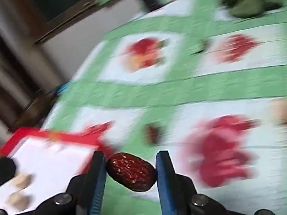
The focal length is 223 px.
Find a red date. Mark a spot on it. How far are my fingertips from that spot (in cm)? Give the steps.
Where the fingertips would meet: pixel (131, 163), depth ~ 12.9 cm
Red date: pixel (131, 172), depth ~ 10.8 cm
Ahead = object depth - fingertip depth = 10.8 - 12.9 = -2.1 cm
Right of the fingertips ~ 0.0 cm
Down from the fingertips ~ -0.1 cm
Straight-line distance = sqrt(ahead**2 + right**2 + down**2) = sqrt((-2.1)**2 + 0.0**2 + (-0.1)**2) = 2.1 cm
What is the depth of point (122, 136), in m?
0.30
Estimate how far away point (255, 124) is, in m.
0.20
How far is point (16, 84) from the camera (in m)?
1.79
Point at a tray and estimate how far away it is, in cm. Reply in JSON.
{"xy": [45, 157], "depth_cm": 33.7}
